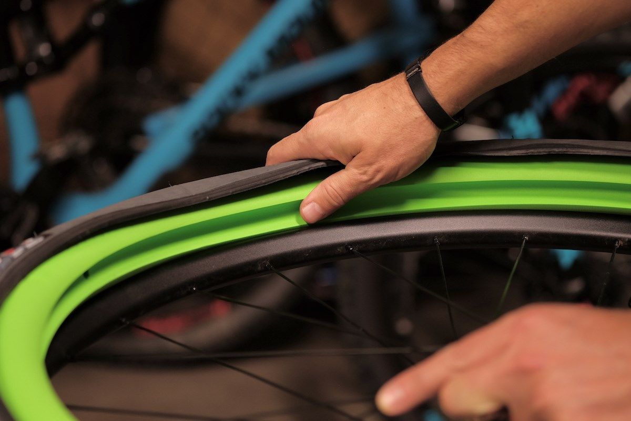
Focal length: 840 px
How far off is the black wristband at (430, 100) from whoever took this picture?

about 621 mm

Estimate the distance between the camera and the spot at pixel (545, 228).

about 619 mm

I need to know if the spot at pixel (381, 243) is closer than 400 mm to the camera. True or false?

false

